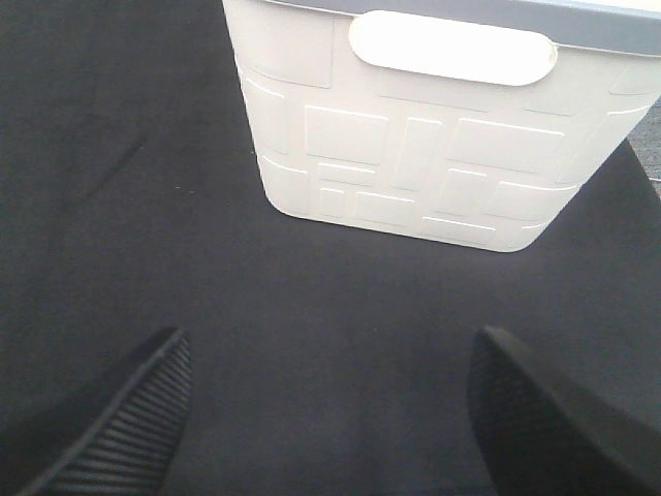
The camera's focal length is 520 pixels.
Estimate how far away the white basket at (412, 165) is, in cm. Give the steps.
Actual size ≈ 21.0 cm
Opposite edges: (250, 126), (635, 126)
Size in pixels = 635 - 250 = 385 px
Distance from the camera = focal length * actual size / size in pixels = 520 * 21.0 / 385 = 28.4 cm
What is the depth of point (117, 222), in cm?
38.8
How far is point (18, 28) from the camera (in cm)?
51.0
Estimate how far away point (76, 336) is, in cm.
33.6
